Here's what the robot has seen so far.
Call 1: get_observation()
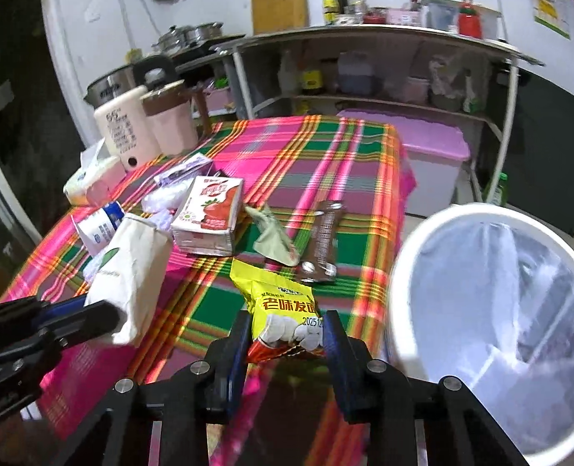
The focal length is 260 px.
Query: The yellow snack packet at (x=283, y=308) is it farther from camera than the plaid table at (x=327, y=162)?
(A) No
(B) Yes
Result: (A) No
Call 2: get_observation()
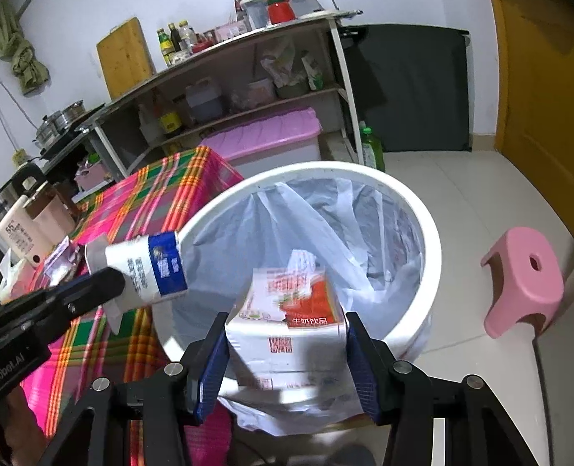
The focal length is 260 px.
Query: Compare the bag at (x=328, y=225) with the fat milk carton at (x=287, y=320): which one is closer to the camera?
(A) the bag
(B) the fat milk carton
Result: (B) the fat milk carton
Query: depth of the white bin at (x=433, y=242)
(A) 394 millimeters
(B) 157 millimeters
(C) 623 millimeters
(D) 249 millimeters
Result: (B) 157 millimeters
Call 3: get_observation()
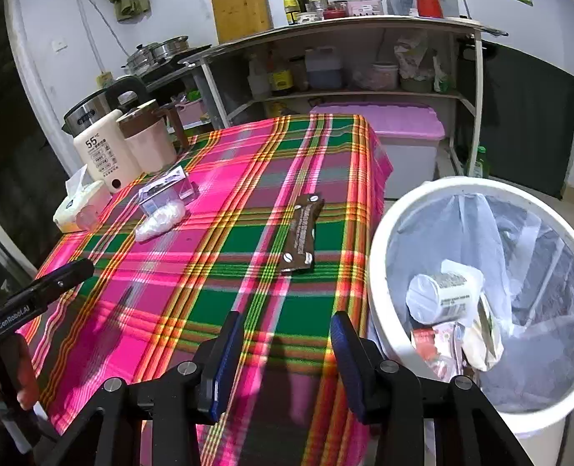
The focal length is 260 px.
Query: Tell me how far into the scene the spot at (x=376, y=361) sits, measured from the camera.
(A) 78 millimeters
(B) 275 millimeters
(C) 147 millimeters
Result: (A) 78 millimeters
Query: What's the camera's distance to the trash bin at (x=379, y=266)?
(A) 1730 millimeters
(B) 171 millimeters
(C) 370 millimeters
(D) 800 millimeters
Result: (B) 171 millimeters
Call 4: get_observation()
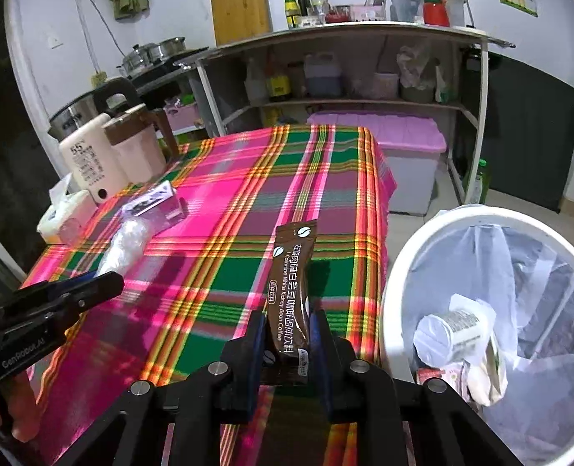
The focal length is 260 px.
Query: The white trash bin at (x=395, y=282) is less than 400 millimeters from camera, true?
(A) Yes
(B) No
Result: (A) Yes
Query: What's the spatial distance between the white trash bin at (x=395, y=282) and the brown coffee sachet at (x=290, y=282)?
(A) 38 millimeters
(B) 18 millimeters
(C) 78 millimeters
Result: (C) 78 millimeters
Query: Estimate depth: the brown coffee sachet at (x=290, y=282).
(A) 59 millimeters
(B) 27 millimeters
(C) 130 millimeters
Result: (C) 130 millimeters
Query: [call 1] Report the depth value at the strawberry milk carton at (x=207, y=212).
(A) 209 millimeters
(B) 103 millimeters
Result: (A) 209 millimeters
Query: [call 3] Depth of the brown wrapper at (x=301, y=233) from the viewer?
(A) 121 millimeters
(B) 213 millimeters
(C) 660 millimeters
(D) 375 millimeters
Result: (B) 213 millimeters
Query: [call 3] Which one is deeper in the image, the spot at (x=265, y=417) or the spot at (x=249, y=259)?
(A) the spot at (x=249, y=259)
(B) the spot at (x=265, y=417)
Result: (A) the spot at (x=249, y=259)
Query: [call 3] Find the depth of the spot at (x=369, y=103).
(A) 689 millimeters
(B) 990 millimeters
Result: (B) 990 millimeters
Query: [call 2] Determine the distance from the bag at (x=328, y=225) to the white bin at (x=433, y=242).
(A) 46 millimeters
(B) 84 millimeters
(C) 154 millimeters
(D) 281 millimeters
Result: (C) 154 millimeters
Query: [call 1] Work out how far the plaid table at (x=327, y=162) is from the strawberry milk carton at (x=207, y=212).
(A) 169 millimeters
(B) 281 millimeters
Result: (A) 169 millimeters
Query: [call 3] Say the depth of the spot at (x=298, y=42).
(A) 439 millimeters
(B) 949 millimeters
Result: (B) 949 millimeters
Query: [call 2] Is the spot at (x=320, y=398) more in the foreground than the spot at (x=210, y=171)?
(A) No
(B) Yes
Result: (B) Yes
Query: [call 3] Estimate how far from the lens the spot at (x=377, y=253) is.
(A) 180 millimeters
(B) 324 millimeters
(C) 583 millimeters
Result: (A) 180 millimeters
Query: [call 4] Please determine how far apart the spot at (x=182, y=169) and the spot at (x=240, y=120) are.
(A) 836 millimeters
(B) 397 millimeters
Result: (A) 836 millimeters
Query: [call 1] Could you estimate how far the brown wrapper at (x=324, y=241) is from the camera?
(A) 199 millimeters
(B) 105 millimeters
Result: (A) 199 millimeters
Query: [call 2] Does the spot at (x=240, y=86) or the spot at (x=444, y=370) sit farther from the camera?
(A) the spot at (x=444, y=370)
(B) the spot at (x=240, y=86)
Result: (B) the spot at (x=240, y=86)
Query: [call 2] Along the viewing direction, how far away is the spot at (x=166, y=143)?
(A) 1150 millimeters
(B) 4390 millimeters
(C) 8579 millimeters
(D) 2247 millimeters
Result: (A) 1150 millimeters
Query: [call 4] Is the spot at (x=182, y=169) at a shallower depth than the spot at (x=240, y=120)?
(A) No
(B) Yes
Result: (B) Yes
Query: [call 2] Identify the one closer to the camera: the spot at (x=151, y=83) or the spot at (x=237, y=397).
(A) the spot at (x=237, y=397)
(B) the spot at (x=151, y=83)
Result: (A) the spot at (x=237, y=397)
